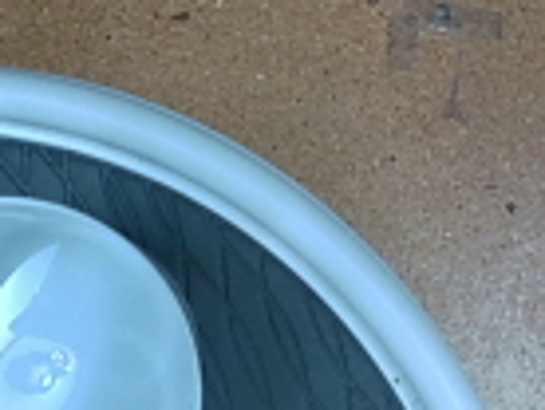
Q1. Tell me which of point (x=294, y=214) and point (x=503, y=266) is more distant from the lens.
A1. Point (x=503, y=266).

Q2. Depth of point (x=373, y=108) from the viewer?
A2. Approximately 482 millimetres.

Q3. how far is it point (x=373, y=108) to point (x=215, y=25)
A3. Approximately 71 millimetres.

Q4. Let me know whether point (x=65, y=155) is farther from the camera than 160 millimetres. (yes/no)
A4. Yes.

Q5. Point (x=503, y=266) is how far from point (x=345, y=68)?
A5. Approximately 99 millimetres.

